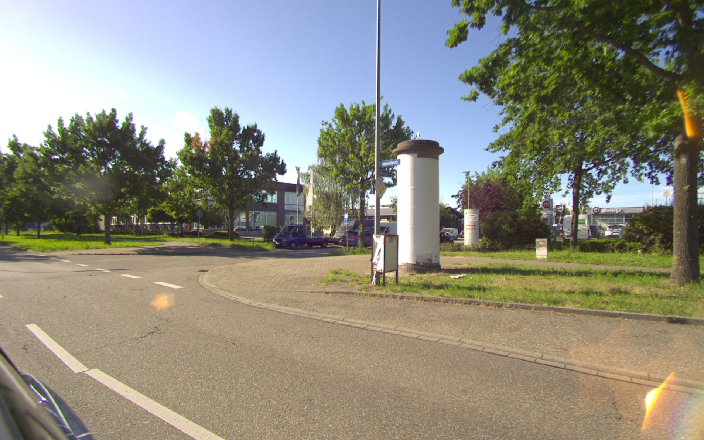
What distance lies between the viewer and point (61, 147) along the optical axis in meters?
26.5

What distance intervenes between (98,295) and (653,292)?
12427 millimetres

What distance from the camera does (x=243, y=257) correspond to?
2300 cm

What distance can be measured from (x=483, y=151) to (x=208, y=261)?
16.3 metres

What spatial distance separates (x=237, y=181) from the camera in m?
32.2

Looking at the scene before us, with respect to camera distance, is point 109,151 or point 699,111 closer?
point 699,111

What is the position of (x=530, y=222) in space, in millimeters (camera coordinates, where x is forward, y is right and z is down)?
(18746, 8979, 131)

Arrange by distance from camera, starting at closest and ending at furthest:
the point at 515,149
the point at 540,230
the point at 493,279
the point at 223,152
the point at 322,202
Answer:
the point at 493,279
the point at 515,149
the point at 540,230
the point at 223,152
the point at 322,202

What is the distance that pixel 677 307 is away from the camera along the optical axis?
6.48 metres

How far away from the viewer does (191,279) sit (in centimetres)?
1209

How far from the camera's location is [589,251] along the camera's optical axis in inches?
658

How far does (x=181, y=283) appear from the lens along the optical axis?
35.8 ft

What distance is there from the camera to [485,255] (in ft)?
55.9

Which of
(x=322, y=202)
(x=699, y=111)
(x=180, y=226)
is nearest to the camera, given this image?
(x=699, y=111)

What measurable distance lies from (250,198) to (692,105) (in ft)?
109

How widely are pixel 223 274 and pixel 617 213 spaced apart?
71.9 m

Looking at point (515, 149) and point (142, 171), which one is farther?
point (142, 171)

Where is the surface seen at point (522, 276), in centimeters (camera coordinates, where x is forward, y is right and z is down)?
(1016, 465, 151)

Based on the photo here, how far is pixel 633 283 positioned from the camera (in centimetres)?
872

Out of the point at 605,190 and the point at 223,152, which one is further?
the point at 223,152

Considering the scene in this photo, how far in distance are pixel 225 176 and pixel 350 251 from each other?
14176mm

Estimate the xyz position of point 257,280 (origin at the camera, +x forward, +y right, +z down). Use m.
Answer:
(11.13, -2.88, 1.79)

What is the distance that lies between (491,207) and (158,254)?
26.7 meters
